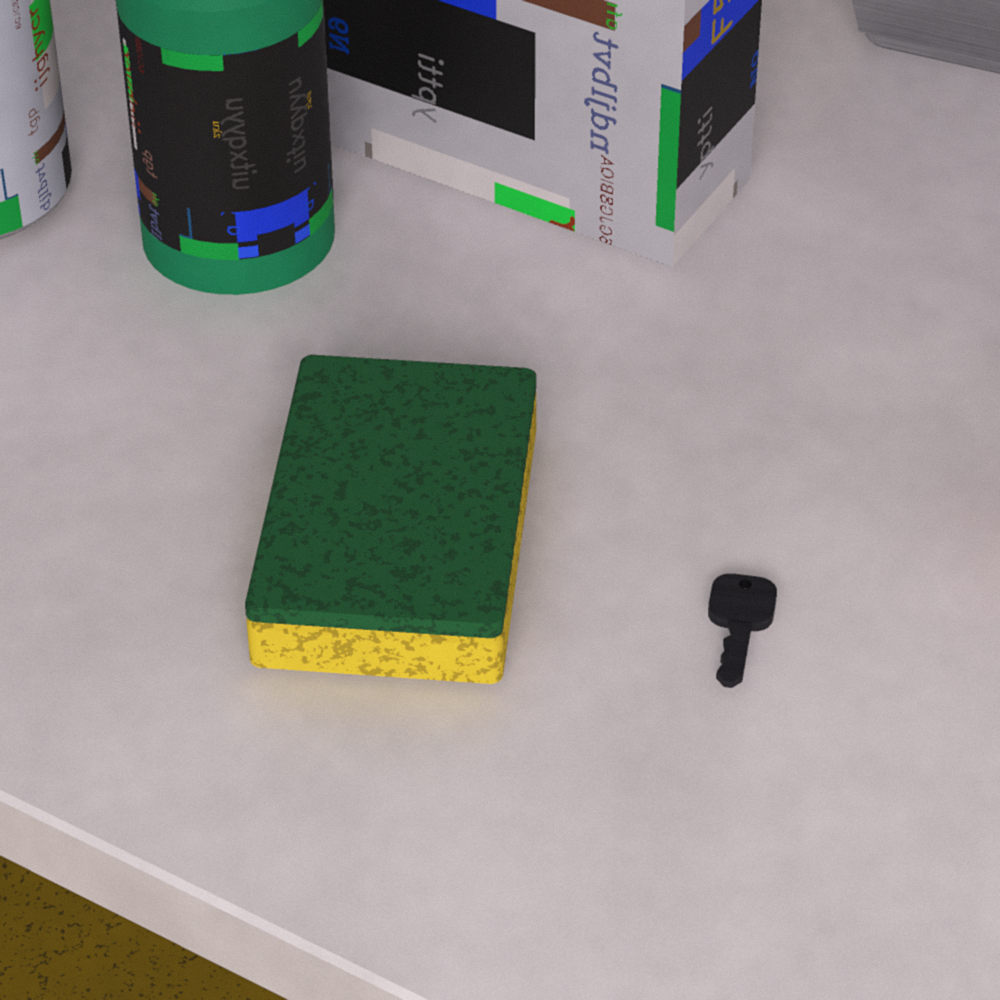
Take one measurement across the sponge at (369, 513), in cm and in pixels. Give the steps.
Physical size ≈ 7.6 cm
Endpoints: (268, 500), (521, 535)
Size in the image = √((521 − 268)² + (535 − 500)²) = 255 px
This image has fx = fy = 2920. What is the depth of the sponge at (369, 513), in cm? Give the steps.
Distance from the camera = focal length × physical size ÷ size in the image = 2920 × 7.6 ÷ 255 = 87.0 cm
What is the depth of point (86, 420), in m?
0.936
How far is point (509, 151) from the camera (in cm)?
99.9
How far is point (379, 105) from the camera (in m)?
1.019
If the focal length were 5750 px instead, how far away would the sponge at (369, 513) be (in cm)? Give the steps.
Distance from the camera = focal length × physical size ÷ size in the image = 5750 × 7.6 ÷ 255 = 171.4 cm
